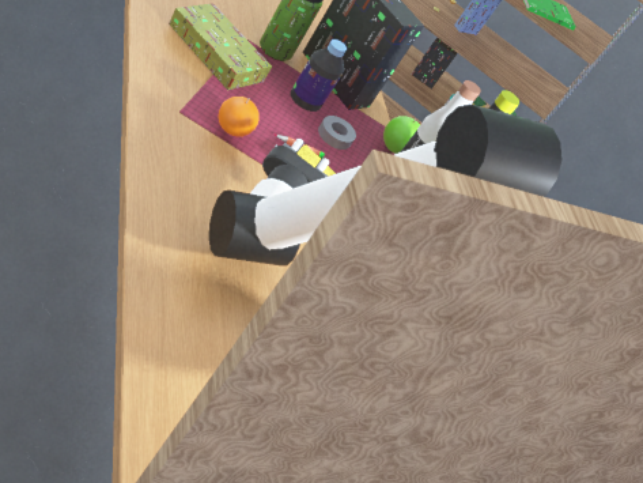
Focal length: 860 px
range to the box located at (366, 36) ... 1.51 m
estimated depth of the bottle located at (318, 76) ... 1.46 m
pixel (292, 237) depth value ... 1.09 m
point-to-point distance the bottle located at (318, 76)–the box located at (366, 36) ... 0.13 m
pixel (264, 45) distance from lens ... 1.55 m
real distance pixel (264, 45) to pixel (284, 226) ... 0.58 m
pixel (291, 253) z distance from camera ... 1.15 m
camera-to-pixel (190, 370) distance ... 1.04 m
